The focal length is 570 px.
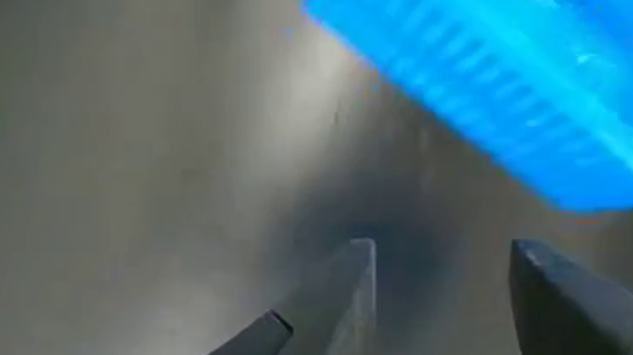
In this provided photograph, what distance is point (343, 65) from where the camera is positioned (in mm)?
345

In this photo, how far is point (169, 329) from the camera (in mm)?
250

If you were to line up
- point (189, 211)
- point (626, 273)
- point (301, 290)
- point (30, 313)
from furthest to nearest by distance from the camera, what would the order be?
point (626, 273), point (189, 211), point (30, 313), point (301, 290)

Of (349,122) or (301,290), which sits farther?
(349,122)

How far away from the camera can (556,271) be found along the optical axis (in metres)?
0.09

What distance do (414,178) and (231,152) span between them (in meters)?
0.10

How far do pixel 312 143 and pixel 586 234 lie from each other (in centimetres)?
16.9

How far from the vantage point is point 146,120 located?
11.77 inches

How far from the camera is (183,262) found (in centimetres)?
26.6

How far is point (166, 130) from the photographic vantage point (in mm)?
298

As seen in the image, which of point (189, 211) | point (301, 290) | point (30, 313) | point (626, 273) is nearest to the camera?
point (301, 290)

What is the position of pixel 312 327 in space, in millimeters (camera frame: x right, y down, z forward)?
(0, 18, 71)

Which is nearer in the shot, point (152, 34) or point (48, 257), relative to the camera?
point (48, 257)

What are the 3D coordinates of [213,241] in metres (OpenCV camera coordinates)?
(-0.046, 0.029, 0.273)

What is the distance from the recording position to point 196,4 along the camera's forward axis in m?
0.34

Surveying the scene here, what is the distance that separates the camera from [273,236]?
28.1cm

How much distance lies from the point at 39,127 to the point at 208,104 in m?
0.08

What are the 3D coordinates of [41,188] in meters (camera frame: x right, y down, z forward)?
(-0.118, 0.005, 0.271)

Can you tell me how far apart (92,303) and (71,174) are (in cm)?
6.2

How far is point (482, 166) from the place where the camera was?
329 millimetres

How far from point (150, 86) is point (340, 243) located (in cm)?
12.6

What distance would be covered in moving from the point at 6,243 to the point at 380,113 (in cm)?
19.2
